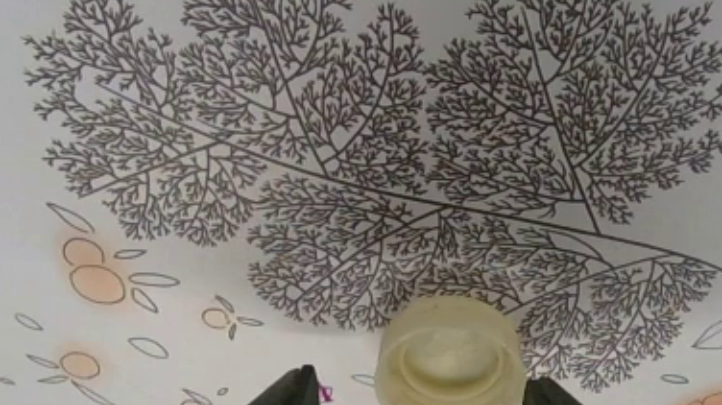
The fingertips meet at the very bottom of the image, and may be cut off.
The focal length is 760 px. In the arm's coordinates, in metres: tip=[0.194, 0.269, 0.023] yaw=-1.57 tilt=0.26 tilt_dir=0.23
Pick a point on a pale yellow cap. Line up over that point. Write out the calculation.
Pale yellow cap: at (448, 363)
Going straight down, the gripper lands at: (420, 378)
Offset right in the image ≈ 0.005 m
Offset up in the image ≈ 0.002 m
Image right, in the arm's axes = (cos(yaw), sin(yaw)) = (cos(-1.57), sin(-1.57)) = (0.001, -1.000)
Image up, in the arm's axes = (-sin(yaw), cos(yaw)) = (1.000, 0.001)
Move = offset right × image right + offset up × image up = 0.005 × (0.001, -1.000) + 0.002 × (1.000, 0.001) = (0.002, -0.005) m
Goal = tip + move = (0.194, 0.269) + (0.002, -0.005) = (0.196, 0.264) m
Length of the move = √(0.002² + (-0.005)²) = 0.005 m
Already lined up (within 0.02 m)? 0.005 < 0.02, so yes
